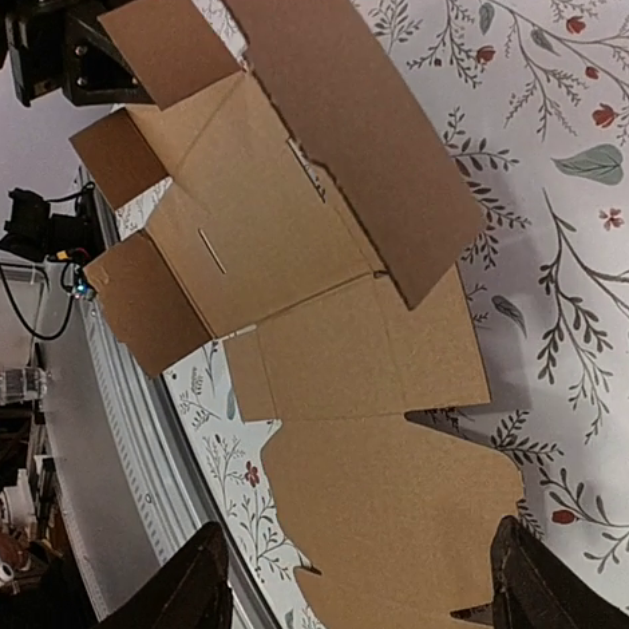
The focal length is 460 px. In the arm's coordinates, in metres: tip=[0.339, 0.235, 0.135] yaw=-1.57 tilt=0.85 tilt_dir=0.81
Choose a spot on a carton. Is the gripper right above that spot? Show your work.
Carton: at (315, 218)
Where the gripper would land: (506, 465)
Gap right in the picture: about -0.067 m
Gap up in the picture: about 0.102 m
Picture right, in the arm's axes = (cos(yaw), sin(yaw)) = (cos(-1.57), sin(-1.57)) = (0.001, -1.000)
Picture up, in the arm's axes = (-sin(yaw), cos(yaw)) = (1.000, 0.001)
Move = gap right * picture right + gap up * picture up = -0.067 * (0.001, -1.000) + 0.102 * (1.000, 0.001) = (0.102, 0.067) m
New position = tip + move = (0.339, 0.235) + (0.102, 0.067) = (0.441, 0.302) m
Distance to move = sqrt(0.102^2 + 0.067^2) = 0.122 m
Lined up (within 0.02 m)? 0.122 >= 0.02, so no
